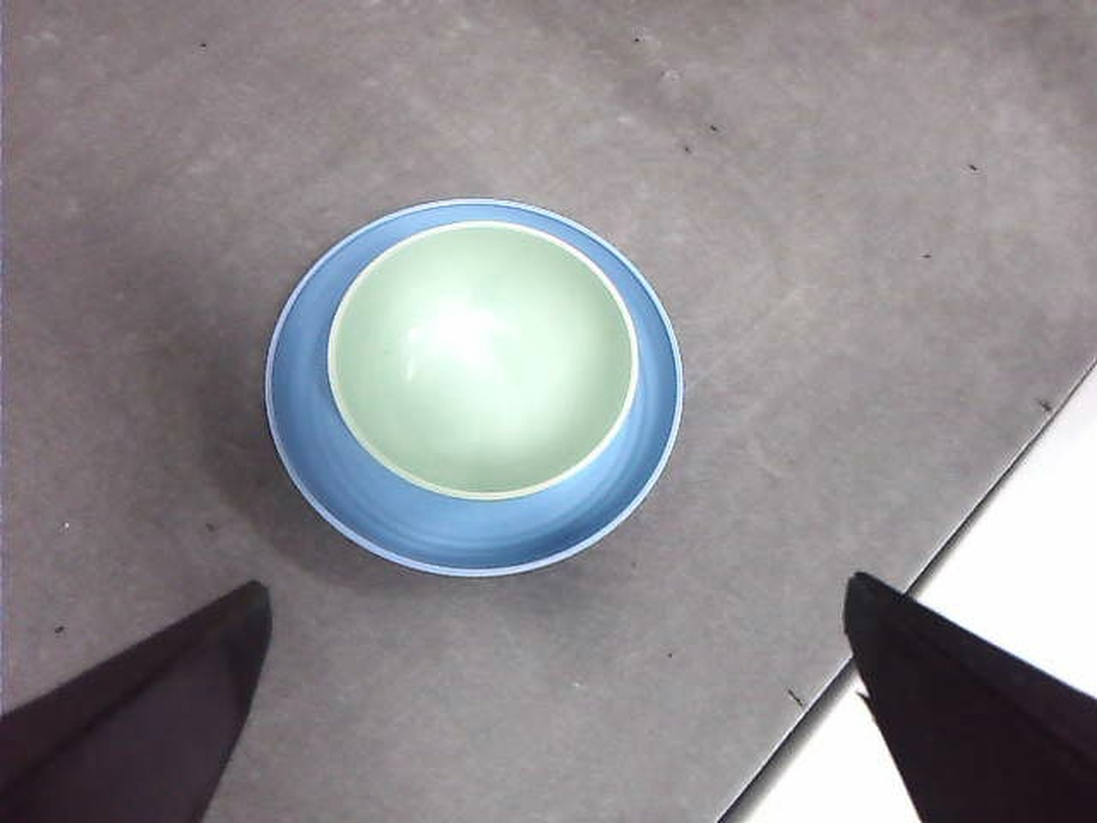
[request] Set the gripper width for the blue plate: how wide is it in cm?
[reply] Roughly 20cm.
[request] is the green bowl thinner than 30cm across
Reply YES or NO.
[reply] YES.
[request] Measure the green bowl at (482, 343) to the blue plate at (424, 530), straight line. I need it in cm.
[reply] Roughly 10cm.
